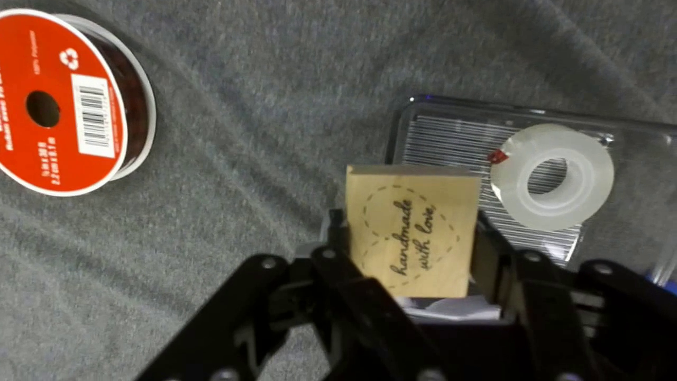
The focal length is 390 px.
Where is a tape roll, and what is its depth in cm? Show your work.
Pixel: (587, 171)
Endpoints: (512, 135), (591, 216)
Apparent size = √((591 − 512)² + (216 − 135)²) = 113 px
Actual size ≈ 6.4 cm
Depth = focal length × actual size ÷ apparent size = 390 × 6.4 ÷ 113 = 22.1 cm
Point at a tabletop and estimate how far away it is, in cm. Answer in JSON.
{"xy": [222, 227], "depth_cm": 25.6}
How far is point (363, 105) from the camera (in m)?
0.217
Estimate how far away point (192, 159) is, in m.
0.240
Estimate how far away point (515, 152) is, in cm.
21.0
